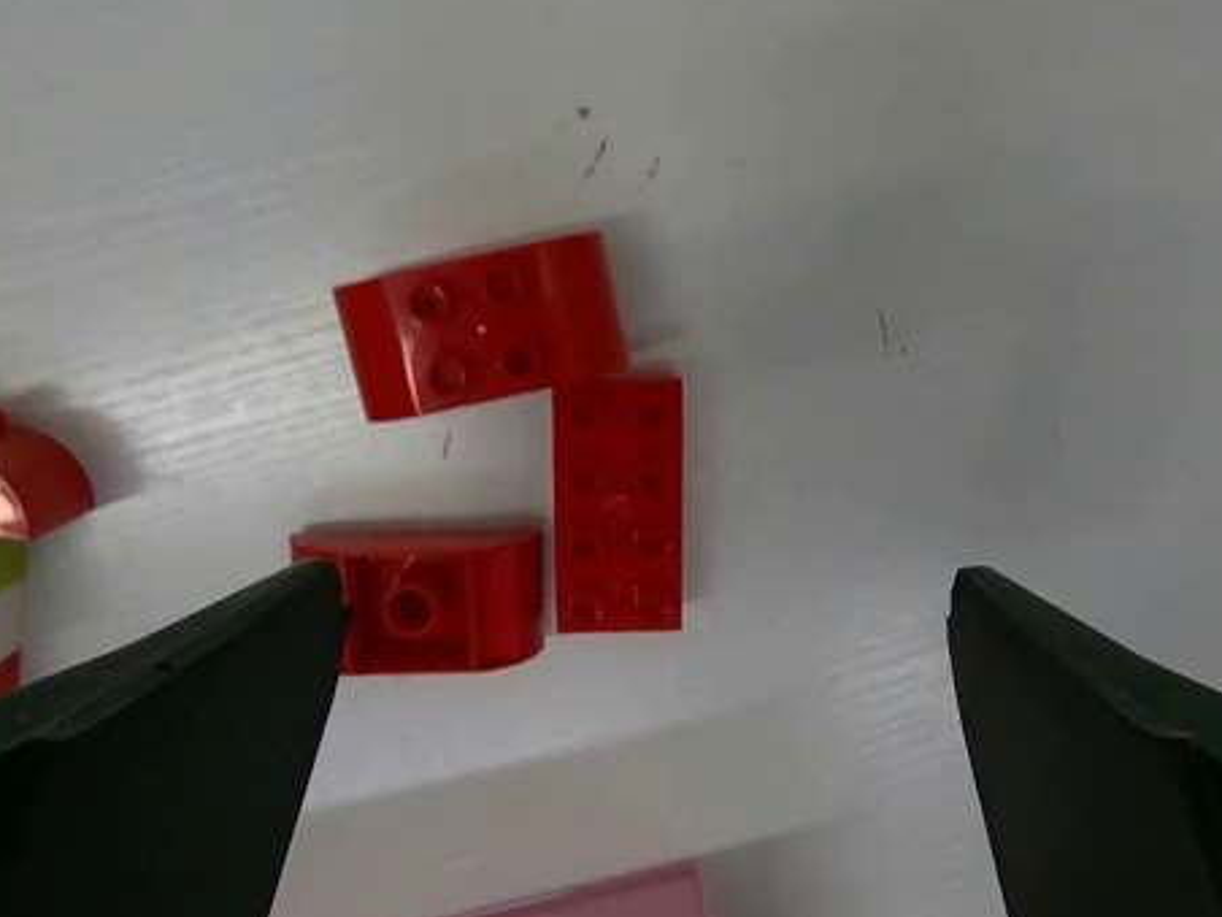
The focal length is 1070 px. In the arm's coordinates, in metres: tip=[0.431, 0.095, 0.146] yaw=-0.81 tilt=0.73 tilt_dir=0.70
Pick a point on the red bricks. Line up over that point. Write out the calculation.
Red bricks: pixel (617, 501)
Where the gripper would land: (636, 467)
Offset right in the image ≈ -0.005 m
Offset up in the image ≈ -0.009 m
Image right, in the arm's axes = (cos(yaw), sin(yaw)) = (cos(-0.81), sin(-0.81)) = (0.689, -0.724)
Image up, in the arm's axes = (-sin(yaw), cos(yaw)) = (0.724, 0.689)
Move = offset right × image right + offset up × image up = -0.005 × (0.689, -0.724) + (-0.009) × (0.724, 0.689) = (-0.010, -0.003) m
Target = tip + move = (0.431, 0.095) + (-0.010, -0.003) = (0.421, 0.092) m
Distance to move = √((-0.010)² + (-0.003)²) = 0.010 m
Lined up already (within 0.02 m)? 0.010 < 0.02, so yes
